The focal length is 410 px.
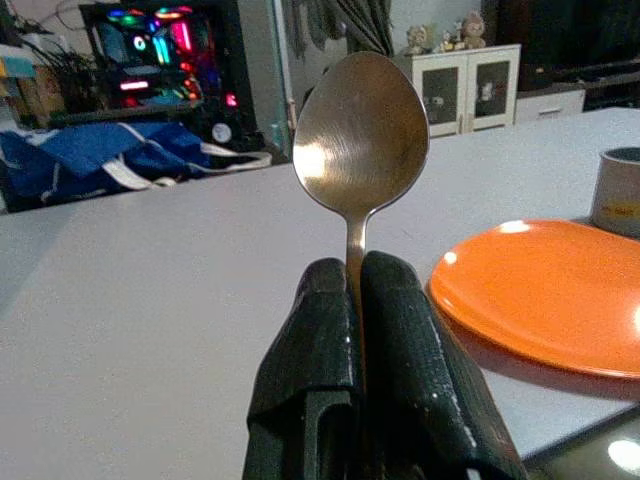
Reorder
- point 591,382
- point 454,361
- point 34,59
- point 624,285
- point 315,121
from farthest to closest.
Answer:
1. point 34,59
2. point 624,285
3. point 591,382
4. point 315,121
5. point 454,361

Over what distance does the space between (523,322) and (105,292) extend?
386mm

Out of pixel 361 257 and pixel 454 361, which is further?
pixel 361 257

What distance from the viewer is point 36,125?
39.20 inches

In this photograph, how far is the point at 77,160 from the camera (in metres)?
0.755

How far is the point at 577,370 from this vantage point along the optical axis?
25.0 cm

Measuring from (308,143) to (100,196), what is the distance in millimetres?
813

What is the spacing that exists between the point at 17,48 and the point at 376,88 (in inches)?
44.14

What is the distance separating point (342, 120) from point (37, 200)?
0.871 meters

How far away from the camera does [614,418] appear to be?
22.4 centimetres

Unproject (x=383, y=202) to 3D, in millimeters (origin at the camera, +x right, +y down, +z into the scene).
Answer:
(17, -11, 118)

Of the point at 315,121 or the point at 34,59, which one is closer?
the point at 315,121

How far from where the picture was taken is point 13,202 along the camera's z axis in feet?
2.577

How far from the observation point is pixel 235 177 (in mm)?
776

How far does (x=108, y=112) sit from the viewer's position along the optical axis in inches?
40.78

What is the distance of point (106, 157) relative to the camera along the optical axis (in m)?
0.781

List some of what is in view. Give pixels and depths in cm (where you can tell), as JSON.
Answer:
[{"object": "spoon", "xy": [360, 135], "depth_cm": 12.4}, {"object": "lit computer case", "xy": [160, 61]}]

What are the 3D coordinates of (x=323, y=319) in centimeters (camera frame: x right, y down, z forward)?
(0.0, 1.4, 6.9)
